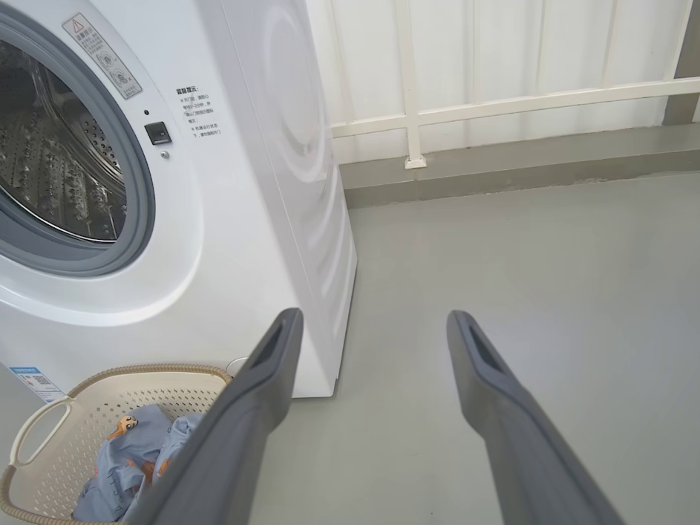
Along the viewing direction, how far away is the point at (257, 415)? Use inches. roughly 2.7 inches
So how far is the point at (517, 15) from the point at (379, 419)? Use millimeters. roughly 1058 millimeters
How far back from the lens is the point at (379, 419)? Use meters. roughly 0.560 meters
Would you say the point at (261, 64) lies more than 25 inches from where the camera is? no
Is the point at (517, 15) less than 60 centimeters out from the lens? no
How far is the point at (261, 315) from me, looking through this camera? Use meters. roughly 0.490 meters
